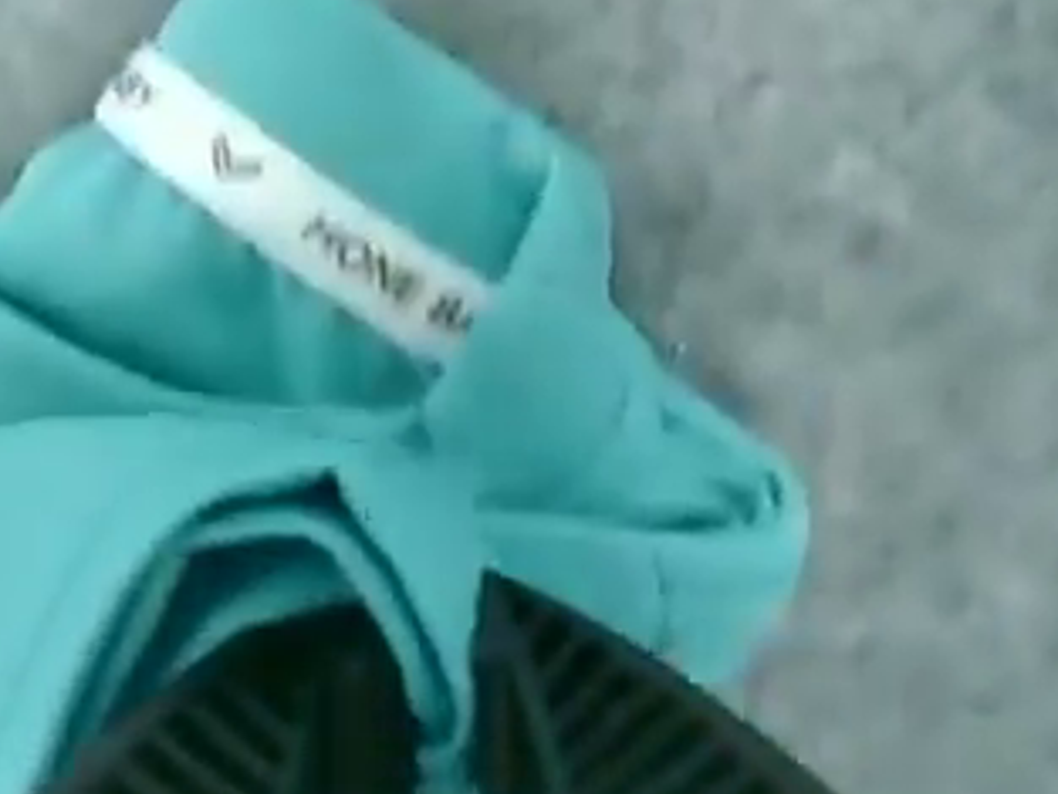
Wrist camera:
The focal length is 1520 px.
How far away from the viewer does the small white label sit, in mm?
Roughly 152 mm
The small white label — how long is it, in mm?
Roughly 44 mm
